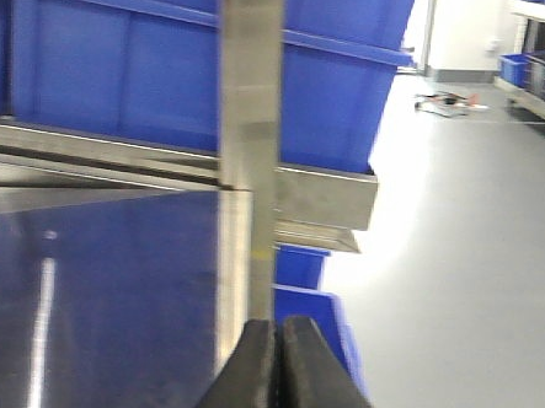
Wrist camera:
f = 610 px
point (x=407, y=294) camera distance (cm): 195.2
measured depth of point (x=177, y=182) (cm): 69.5
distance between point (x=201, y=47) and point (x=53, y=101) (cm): 19.0
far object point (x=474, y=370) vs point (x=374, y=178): point (x=474, y=370)
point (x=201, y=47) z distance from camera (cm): 70.7
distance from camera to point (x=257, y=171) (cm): 66.7
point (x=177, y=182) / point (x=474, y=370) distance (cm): 121.1
